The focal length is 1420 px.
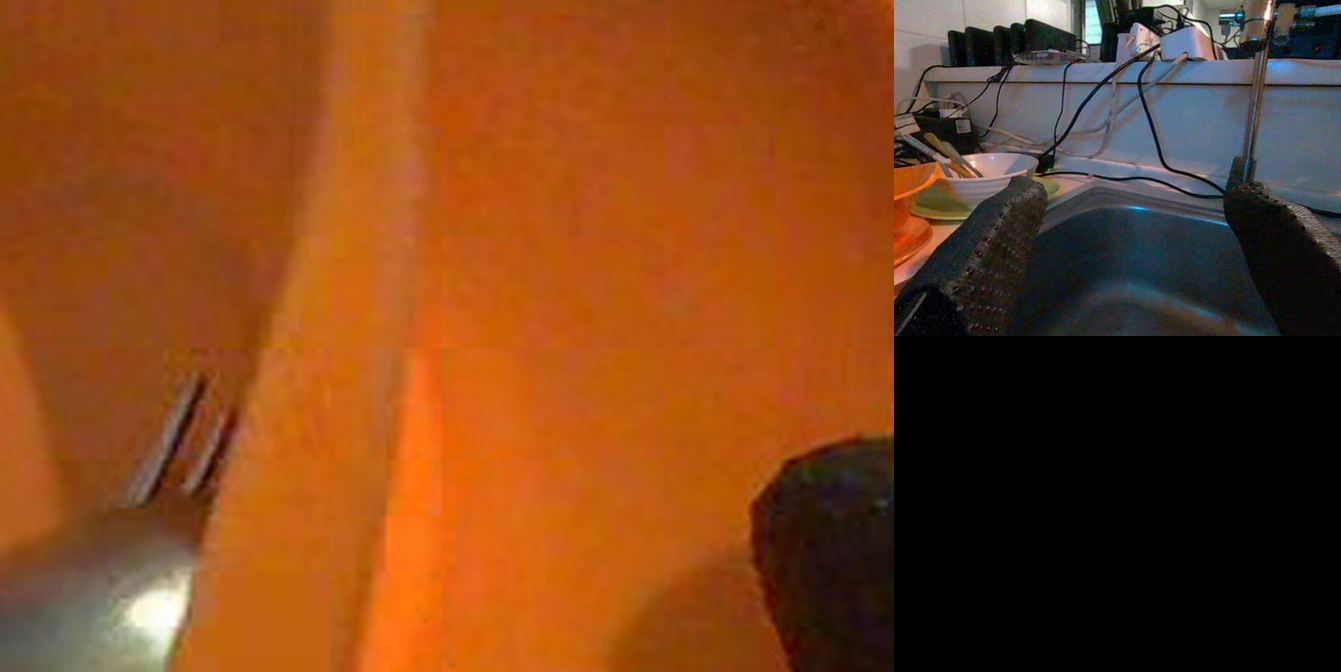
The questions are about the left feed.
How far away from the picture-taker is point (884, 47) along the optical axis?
0.371 feet

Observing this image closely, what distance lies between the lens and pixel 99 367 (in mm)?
151

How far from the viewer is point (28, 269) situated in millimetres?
160

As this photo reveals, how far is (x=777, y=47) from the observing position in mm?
120

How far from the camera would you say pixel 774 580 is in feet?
0.332

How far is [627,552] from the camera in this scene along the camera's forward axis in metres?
0.118

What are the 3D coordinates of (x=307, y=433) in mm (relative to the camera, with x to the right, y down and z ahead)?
(-7, 5, 68)

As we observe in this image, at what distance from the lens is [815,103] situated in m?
0.118

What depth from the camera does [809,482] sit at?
0.096 m

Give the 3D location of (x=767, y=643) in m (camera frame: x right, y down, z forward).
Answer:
(0.023, 0.023, 0.108)

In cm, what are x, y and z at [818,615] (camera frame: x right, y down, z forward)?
(2.4, 1.8, 9.5)

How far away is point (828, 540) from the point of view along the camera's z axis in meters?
0.094
